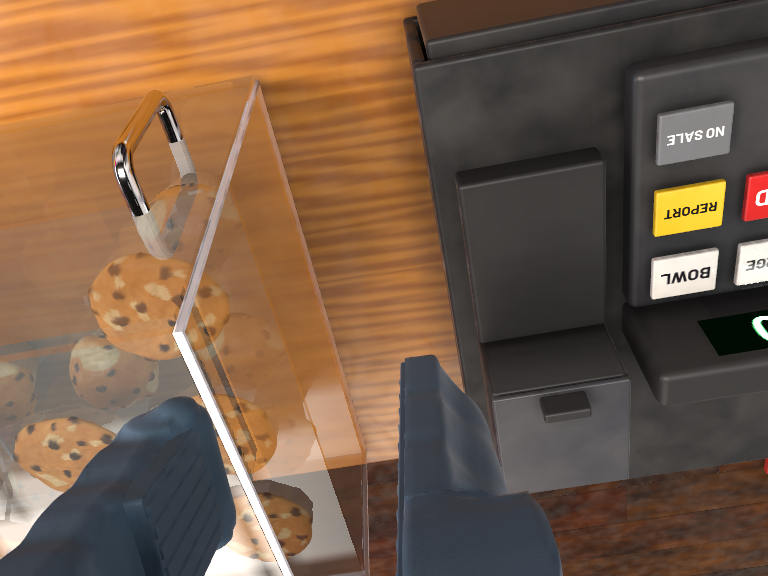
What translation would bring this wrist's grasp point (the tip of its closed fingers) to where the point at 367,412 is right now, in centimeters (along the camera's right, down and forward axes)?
(-2.3, 9.0, 53.2)

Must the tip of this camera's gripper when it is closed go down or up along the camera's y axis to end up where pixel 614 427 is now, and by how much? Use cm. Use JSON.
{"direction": "down", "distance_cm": 5.9}

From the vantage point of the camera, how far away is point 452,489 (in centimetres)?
12.1

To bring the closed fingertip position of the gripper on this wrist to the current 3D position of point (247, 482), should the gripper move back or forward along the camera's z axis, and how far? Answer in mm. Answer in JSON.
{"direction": "forward", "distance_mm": 149}

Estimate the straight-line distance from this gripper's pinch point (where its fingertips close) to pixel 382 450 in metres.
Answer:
0.582

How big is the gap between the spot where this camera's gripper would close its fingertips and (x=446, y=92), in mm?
280

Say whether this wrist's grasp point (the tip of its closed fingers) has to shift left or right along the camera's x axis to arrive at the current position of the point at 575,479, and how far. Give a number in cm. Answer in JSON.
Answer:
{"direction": "right", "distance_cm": 13.1}

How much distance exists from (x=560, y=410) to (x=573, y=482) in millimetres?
93

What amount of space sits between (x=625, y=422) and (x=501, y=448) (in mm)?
85

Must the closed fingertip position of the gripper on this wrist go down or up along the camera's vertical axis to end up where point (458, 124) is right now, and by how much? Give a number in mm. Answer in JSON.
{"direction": "up", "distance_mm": 135}

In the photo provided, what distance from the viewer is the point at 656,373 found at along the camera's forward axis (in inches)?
18.05

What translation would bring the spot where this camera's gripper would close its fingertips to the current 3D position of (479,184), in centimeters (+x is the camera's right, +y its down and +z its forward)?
(5.1, -9.8, 24.6)

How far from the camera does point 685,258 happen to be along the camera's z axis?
46.2 centimetres

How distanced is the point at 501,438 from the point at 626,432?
85 mm

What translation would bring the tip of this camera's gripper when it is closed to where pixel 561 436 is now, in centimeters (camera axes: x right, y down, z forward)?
(11.4, 6.6, 29.8)

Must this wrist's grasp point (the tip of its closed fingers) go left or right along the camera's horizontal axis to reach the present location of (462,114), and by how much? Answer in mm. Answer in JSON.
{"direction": "right", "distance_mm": 41}

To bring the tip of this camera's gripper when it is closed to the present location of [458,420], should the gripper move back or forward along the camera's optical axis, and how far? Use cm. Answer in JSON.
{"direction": "back", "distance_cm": 3.3}

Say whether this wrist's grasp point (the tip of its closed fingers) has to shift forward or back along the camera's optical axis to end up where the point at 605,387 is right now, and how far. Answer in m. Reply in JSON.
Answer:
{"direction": "forward", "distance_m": 0.273}

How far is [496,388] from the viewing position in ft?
1.559

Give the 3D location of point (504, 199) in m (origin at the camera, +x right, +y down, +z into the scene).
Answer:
(0.074, -0.054, 0.442)
